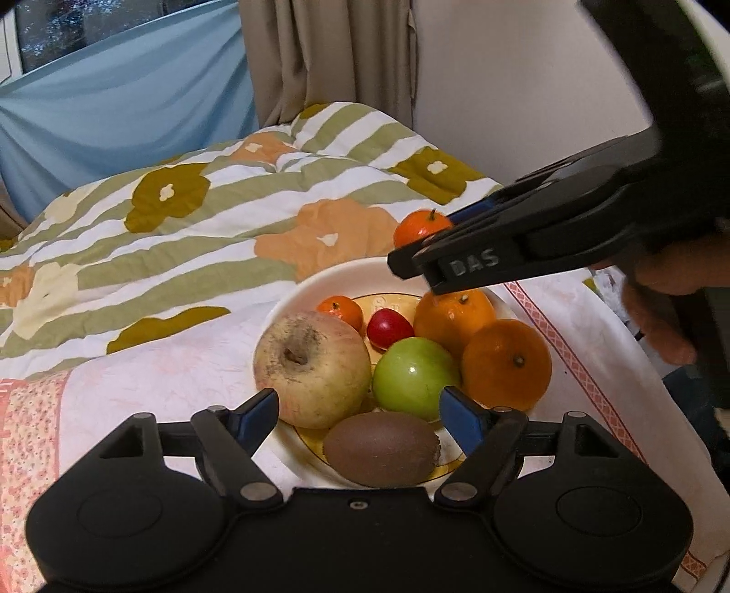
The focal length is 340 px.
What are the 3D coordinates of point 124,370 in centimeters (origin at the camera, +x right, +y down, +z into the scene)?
(-21.7, 4.9, 25.7)

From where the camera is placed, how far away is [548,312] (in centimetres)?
29.3

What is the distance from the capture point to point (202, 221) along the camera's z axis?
68.7 centimetres

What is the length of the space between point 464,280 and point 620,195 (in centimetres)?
6.5

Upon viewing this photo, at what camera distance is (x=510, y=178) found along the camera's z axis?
95.2 centimetres

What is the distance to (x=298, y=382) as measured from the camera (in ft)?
0.605

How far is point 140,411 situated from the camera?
23.3 cm

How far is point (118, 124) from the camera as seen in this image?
92.5cm

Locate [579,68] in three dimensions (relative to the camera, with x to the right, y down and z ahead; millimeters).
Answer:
(542, -612, 530)

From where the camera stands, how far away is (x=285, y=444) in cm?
19.3

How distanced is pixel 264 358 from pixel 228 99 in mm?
1356

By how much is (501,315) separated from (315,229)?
19.72 inches

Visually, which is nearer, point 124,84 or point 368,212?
point 368,212

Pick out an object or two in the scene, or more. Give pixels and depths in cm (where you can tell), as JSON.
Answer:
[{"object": "kiwi", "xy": [383, 449], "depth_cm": 17.2}, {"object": "large russet apple", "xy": [312, 367], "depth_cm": 18.8}, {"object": "red fruit", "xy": [388, 326], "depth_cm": 25.0}, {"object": "white bowl", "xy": [310, 283], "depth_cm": 27.4}, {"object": "green apple", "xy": [413, 378], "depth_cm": 19.7}, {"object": "small tangerine", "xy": [340, 310]}]

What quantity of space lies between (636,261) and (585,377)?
7.61 inches

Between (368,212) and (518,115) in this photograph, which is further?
(518,115)

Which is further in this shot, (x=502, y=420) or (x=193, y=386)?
(x=193, y=386)

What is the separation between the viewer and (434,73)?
1.014 m
